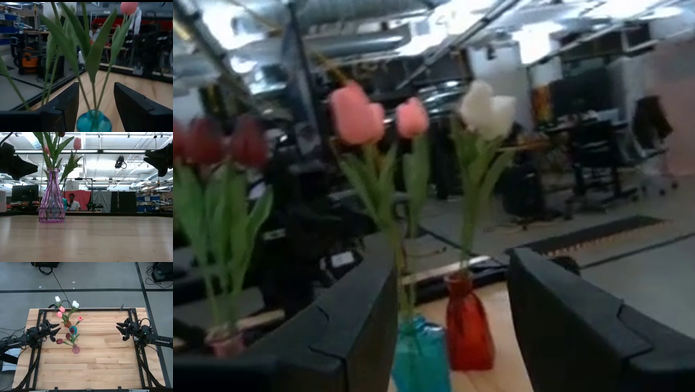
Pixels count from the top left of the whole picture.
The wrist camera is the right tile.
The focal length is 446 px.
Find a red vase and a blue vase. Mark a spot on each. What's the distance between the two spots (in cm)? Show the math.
Red vase: pixel (468, 322), depth ≈ 52.1 cm
Blue vase: pixel (422, 366), depth ≈ 44.0 cm
Offset across the image ≈ 5.8 cm
Depth offset = 52.1 − 44.0 = 8.1 cm
Total distance = √(offset across the image² + depth offset²) = √(5.8² + 8.1²) = 10.0 cm
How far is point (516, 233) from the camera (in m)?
4.296
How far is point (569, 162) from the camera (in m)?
4.931
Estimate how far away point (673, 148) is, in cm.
499.1
